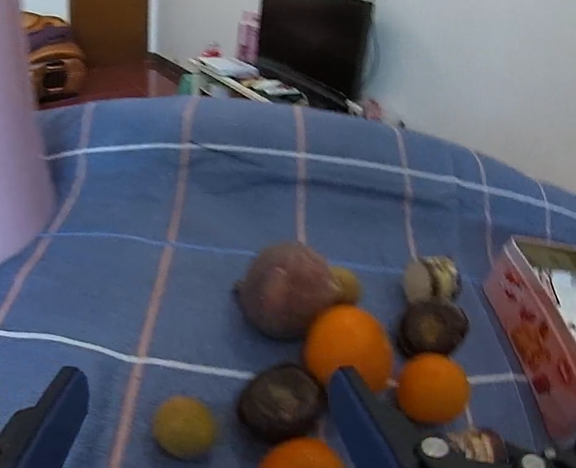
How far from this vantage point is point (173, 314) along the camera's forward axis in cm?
19.3

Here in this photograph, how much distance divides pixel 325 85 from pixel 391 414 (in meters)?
1.694

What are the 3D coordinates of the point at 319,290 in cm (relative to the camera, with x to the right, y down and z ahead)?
(1.5, 2.7, 18.2)

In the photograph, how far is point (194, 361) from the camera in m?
0.173

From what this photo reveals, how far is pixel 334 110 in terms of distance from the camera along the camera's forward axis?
151.1 centimetres

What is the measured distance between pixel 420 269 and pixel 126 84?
344.0 cm

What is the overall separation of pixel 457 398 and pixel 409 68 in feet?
4.912

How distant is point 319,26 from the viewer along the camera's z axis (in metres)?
1.522

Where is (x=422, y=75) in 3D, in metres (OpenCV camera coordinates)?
(0.557, -0.625, 1.343)

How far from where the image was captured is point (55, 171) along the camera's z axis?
0.897 feet

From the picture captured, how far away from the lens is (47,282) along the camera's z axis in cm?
19.0

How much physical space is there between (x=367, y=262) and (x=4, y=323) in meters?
0.237

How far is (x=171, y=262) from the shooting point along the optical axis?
0.739 ft

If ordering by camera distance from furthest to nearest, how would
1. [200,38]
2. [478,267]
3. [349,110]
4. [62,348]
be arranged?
[200,38], [349,110], [478,267], [62,348]

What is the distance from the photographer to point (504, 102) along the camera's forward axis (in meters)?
1.092

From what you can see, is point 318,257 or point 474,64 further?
point 474,64

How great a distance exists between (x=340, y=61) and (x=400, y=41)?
0.280m

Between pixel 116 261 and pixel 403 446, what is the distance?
0.197 metres

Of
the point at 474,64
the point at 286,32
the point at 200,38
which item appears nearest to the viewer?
the point at 474,64

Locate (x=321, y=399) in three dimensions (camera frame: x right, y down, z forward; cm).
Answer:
(1.7, 7.0, 15.1)

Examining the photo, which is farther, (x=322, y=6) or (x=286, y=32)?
(x=286, y=32)

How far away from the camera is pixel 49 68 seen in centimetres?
232.0

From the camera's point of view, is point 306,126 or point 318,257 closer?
point 318,257
